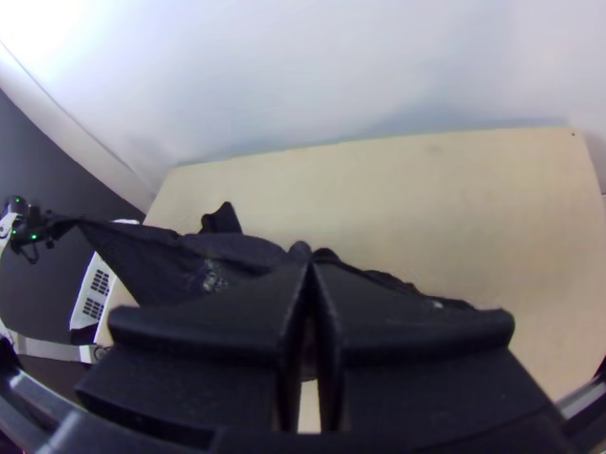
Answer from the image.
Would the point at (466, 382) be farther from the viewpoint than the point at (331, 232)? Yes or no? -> no
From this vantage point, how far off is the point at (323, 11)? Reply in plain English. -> The scene depth at the point at (323, 11) is 381mm.
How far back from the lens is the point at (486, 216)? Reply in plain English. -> The camera sees the point at (486, 216) at a depth of 378mm.
